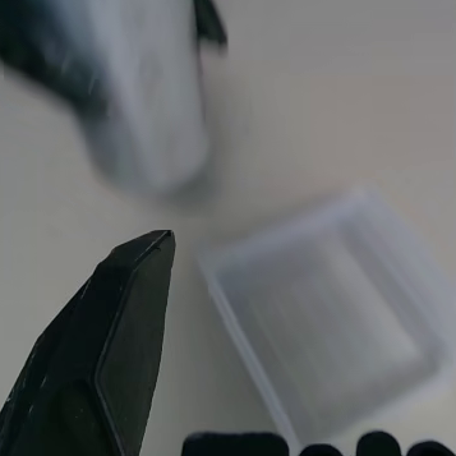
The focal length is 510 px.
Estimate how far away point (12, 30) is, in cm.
18.3
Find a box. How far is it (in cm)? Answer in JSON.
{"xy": [330, 321], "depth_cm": 27.2}
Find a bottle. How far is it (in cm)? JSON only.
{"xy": [130, 54], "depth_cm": 18.6}
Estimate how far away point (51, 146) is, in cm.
35.8
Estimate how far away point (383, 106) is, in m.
0.386
